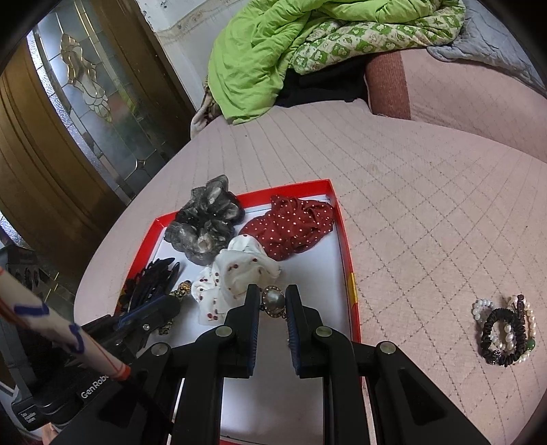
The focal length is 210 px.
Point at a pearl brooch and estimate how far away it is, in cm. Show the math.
Location: (272, 300)
Edge pixels: (272, 285), (273, 317)
Size in pixels = √((273 - 272)² + (317 - 285)²) = 32 px
Actual size ≈ 2.0 cm
Distance = focal length × actual size / size in pixels = 210 × 2.0 / 32 = 13.1 cm
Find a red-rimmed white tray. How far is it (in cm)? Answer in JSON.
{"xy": [342, 240], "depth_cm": 18.3}
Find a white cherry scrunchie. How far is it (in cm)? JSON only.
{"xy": [232, 277], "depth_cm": 13.9}
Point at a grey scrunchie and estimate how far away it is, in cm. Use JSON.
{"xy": [205, 223], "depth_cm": 22.2}
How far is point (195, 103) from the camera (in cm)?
89.1
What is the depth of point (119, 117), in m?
0.618
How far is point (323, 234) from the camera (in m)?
0.191
